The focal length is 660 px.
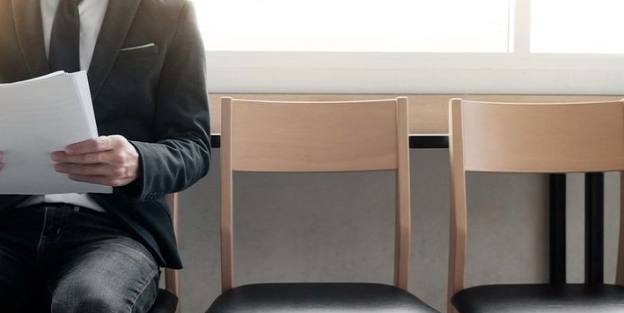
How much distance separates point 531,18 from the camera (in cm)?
199

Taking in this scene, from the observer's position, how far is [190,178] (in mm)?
1283

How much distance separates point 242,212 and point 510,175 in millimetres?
796

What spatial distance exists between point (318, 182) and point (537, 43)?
0.78 metres

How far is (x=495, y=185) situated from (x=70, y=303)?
1.31 metres

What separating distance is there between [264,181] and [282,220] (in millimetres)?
127

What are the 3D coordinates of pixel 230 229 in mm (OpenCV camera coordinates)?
(-185, 165, 1492)

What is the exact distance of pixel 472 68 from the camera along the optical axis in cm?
191

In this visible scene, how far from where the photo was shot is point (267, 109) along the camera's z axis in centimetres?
156

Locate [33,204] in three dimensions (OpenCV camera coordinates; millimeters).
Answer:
(-541, 92, 1274)

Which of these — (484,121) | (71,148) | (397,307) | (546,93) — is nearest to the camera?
(71,148)

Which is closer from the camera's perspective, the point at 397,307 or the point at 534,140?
the point at 397,307

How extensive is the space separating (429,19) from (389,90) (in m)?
0.29

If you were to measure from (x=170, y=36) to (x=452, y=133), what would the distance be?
0.67 metres

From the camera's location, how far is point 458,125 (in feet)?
5.06

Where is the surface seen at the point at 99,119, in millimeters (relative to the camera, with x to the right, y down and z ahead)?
(-419, -73, 1303)

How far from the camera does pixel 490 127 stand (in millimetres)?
1595

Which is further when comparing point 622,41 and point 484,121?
point 622,41

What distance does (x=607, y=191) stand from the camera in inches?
77.8

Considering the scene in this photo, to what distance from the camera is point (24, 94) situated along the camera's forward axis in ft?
3.09

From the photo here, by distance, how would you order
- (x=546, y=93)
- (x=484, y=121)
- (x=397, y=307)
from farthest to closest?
(x=546, y=93) → (x=484, y=121) → (x=397, y=307)

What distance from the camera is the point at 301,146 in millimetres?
1572
